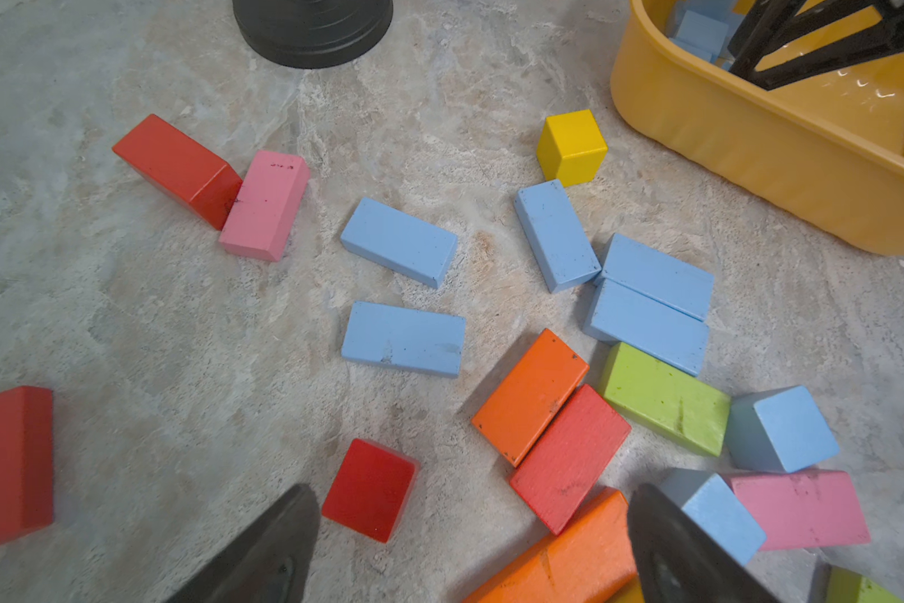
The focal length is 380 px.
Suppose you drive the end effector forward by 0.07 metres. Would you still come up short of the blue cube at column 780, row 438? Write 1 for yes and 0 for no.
0
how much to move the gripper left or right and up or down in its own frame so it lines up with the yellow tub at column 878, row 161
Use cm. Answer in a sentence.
The sideways and vertical offset from the gripper's axis to the yellow tub at column 878, row 161 is 18.8 centimetres right and 5.5 centimetres up.
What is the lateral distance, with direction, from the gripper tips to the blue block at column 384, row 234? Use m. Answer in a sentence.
The arm's lateral step to align the jaws with the blue block at column 384, row 234 is 0.049 metres left.
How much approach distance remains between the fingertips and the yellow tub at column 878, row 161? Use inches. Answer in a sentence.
The yellow tub at column 878, row 161 lies ahead of the gripper tips, along the gripper axis, by 4.7 inches.
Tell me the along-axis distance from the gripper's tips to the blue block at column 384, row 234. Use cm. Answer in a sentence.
The approach depth from the fingertips to the blue block at column 384, row 234 is about 12.9 centimetres.
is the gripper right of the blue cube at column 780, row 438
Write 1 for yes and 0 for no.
0
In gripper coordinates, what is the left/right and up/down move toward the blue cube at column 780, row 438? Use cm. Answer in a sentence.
In the gripper frame, pointing the fingers straight at the blue cube at column 780, row 438 calls for a shift of 13.4 centimetres right and 4.4 centimetres down.
